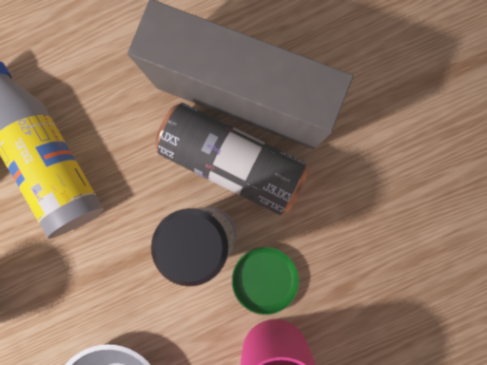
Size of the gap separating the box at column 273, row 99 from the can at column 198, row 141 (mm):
7 mm
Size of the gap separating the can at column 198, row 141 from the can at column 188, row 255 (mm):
20 mm
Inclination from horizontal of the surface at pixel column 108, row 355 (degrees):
45 deg
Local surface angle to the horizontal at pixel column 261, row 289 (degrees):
0 deg
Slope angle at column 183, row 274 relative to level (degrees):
0 deg
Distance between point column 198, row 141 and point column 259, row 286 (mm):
151 mm
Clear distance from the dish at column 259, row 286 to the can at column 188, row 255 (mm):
10 mm
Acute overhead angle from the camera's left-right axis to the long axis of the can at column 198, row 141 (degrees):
27 deg
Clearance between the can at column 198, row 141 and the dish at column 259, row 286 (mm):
33 mm
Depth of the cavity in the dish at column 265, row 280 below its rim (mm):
10 mm
